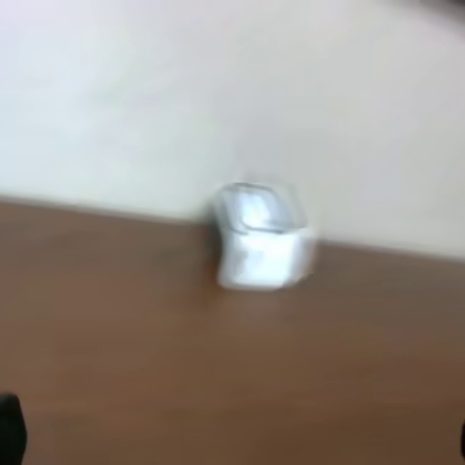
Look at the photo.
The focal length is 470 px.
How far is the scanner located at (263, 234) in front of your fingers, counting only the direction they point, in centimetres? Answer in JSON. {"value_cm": 40.1}
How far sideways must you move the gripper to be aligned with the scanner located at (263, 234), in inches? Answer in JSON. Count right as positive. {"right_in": 1.0}
